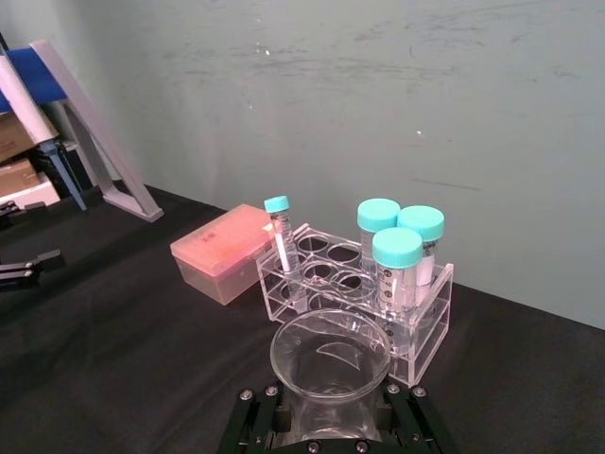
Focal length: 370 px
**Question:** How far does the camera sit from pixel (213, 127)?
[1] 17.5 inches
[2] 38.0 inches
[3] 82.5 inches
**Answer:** 2

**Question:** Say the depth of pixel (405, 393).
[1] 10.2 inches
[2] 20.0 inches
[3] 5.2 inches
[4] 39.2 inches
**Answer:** 3

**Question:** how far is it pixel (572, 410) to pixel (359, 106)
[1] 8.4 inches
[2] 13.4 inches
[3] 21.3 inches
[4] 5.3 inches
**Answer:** 3

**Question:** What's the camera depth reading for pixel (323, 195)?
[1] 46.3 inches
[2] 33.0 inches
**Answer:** 2

